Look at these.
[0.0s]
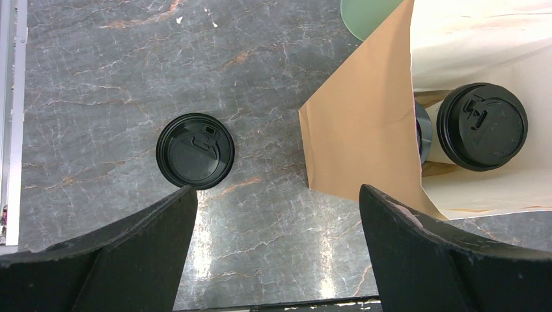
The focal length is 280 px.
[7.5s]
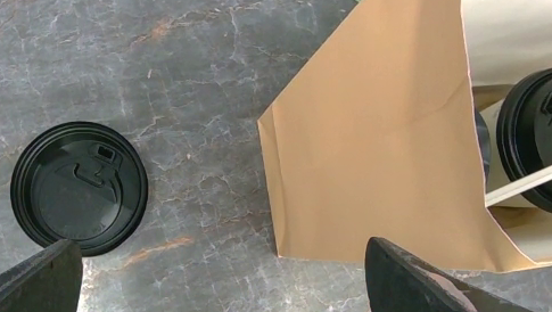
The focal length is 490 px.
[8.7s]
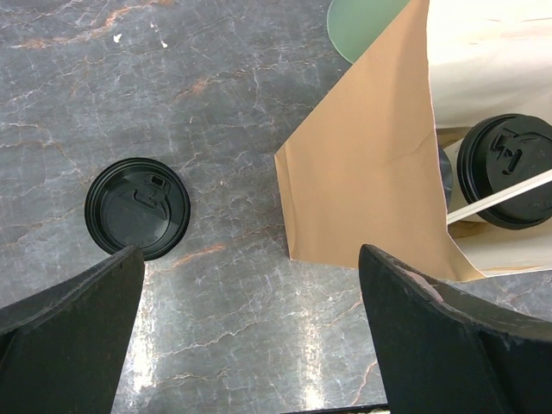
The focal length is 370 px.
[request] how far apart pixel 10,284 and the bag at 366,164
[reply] ~33.2 cm
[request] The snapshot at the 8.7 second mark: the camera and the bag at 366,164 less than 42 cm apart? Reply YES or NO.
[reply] YES
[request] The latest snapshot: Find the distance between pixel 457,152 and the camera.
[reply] ~30.4 cm
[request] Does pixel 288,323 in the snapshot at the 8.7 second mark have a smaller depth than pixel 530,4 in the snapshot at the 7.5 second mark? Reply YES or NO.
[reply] NO
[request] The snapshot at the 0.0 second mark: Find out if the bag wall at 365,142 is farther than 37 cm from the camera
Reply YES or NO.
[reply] NO
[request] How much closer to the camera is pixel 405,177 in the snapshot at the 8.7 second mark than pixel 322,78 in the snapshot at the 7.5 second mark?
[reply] 8.9 cm
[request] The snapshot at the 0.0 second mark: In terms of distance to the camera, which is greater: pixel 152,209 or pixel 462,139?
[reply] pixel 462,139
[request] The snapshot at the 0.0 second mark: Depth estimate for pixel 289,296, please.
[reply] ~37.5 cm
